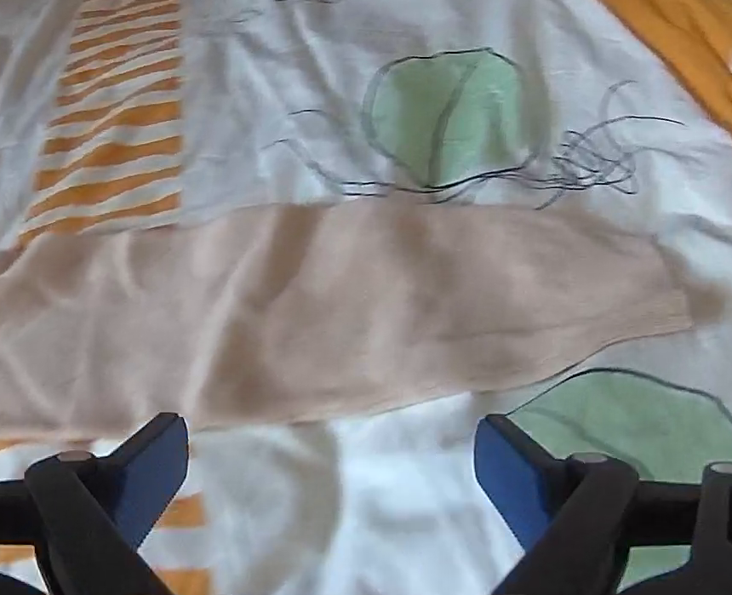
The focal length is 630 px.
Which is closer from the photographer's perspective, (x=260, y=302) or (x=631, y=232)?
(x=260, y=302)

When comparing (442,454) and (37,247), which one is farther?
(37,247)

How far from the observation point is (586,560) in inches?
2.61

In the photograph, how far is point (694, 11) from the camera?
417mm

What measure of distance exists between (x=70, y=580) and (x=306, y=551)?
17.6 cm

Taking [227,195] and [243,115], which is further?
[243,115]

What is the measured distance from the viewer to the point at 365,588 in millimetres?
208

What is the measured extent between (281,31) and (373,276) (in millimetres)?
254

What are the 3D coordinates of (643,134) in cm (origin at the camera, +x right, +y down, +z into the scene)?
(17.4, -10.0, 36.3)

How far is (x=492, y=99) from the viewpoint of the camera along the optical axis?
0.385 metres

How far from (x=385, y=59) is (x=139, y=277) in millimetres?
224

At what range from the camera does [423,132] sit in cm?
36.4

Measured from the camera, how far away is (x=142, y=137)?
379 mm

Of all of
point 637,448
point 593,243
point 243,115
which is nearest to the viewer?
point 637,448

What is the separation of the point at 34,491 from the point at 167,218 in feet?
0.897

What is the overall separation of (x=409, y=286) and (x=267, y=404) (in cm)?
8.4

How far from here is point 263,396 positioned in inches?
10.31

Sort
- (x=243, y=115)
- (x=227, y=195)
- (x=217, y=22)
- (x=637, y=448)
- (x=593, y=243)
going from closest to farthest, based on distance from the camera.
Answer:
(x=637, y=448)
(x=593, y=243)
(x=227, y=195)
(x=243, y=115)
(x=217, y=22)

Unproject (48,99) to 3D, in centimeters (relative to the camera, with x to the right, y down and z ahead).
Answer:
(-24.0, -15.0, 42.4)

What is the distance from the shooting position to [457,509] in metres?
0.214

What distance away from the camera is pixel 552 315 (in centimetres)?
27.8

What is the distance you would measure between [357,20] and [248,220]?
0.221 m

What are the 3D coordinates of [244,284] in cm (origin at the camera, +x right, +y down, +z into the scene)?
(-5.6, -0.6, 29.0)
